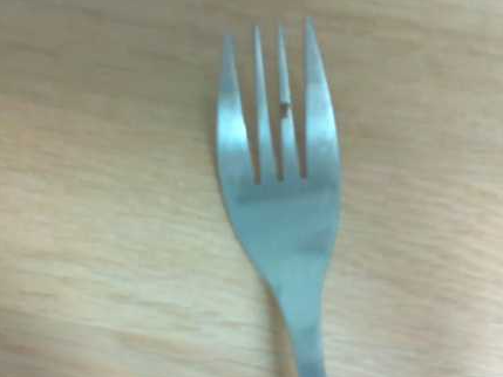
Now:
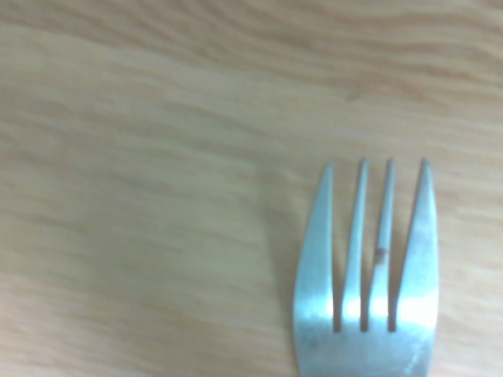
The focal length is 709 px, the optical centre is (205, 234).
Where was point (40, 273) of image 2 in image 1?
[17, 91]
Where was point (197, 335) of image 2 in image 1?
[152, 143]
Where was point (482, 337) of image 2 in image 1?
[395, 141]
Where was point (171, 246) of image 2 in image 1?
[129, 67]
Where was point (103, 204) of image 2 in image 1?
[71, 31]
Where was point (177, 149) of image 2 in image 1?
out of view
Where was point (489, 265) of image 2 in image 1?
[400, 79]
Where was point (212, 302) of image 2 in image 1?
[165, 115]
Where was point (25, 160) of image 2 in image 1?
out of view
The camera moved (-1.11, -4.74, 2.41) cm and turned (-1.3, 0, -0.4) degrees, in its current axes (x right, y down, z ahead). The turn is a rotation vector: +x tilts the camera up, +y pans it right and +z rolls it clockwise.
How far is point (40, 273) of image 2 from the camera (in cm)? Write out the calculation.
Same point in image 1: (17, 91)
Lens distortion: small
With the camera's turn undone = (17, 91) rotated by (1.3, 0, 0.4) degrees = (17, 73)
Disparity in y = 73 − 273 = -200 px
Pixels from centre = 73 − 234 = -161 px
Depth = (focal length × move down − pixels from centre × move ahead) / disparity = (709 × (-4.74) − (-161) × 2.41) / (-200) = (-3360.66 − (-388.01)) / (-200) = -2972.65 / (-200) = 14.9 cm
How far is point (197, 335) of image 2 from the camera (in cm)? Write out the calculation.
Same point in image 1: (152, 143)
Lens distortion: small
With the camera's turn undone = (152, 143) rotated by (1.3, 0, 0.4) degrees = (153, 126)
Disparity in y = 126 − 335 = -209 px
Pixels from centre = 126 − 234 = -108 px
Depth = (focal length × move down − pixels from centre × move ahead) / disparity = (709 × (-4.74) − (-108) × 2.41) / (-209) = (-3360.66 − (-260.28)) / (-209) = -3100.38 / (-209) = 14.8 cm
